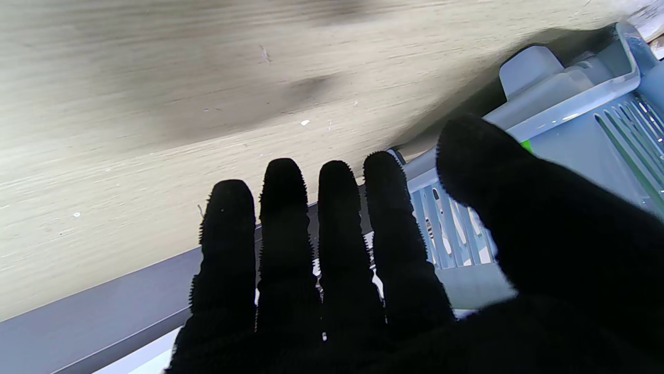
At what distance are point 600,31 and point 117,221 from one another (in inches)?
18.24

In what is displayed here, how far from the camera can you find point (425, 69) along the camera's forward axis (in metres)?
0.191

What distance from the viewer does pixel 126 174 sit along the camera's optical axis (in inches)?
6.20

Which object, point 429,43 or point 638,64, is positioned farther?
point 638,64

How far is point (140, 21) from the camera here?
0.264 ft

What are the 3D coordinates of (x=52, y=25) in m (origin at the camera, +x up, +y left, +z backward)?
(0.041, 0.073, -0.071)

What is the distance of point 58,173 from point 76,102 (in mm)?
56

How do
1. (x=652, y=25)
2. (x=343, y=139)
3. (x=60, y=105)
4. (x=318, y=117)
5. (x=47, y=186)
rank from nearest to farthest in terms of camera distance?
(x=60, y=105)
(x=47, y=186)
(x=318, y=117)
(x=343, y=139)
(x=652, y=25)

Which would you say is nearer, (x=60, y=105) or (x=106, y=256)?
(x=60, y=105)

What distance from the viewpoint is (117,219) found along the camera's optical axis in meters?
0.214

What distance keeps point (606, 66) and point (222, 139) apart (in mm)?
350

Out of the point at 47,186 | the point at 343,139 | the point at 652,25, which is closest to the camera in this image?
the point at 47,186

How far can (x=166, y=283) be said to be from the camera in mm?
514

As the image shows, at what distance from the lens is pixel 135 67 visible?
0.095 m

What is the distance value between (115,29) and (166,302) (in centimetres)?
55.5

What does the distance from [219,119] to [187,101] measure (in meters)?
0.024

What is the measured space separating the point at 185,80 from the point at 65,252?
0.228m

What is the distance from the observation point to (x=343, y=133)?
0.243 m

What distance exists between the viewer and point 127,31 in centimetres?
8.2

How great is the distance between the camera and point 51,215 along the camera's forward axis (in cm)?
16.5

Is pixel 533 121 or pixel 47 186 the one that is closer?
pixel 47 186

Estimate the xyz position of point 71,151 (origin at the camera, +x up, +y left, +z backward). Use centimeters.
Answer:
(1.4, 11.3, -12.0)

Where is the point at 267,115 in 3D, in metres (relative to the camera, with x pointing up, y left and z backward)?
(0.040, 0.039, -0.162)
